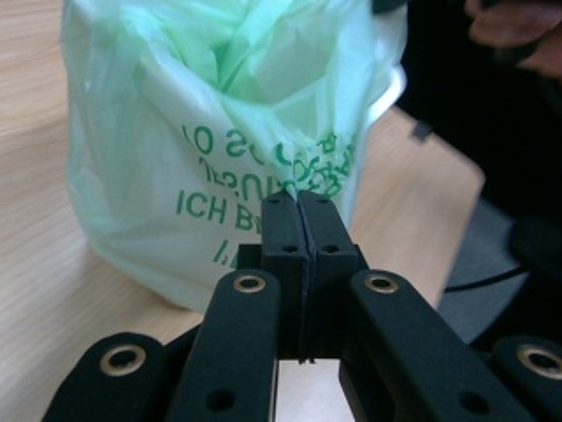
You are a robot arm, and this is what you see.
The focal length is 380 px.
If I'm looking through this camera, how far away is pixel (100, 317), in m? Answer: 0.216 m.
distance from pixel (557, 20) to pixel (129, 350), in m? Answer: 0.296 m.
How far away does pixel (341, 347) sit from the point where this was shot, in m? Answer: 0.085 m.
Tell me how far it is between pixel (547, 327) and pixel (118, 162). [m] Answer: 0.448 m.
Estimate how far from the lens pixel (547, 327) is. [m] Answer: 0.408 m.
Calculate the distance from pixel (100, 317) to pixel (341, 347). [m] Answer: 0.179 m.
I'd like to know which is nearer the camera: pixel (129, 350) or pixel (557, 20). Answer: Pixel (129, 350).
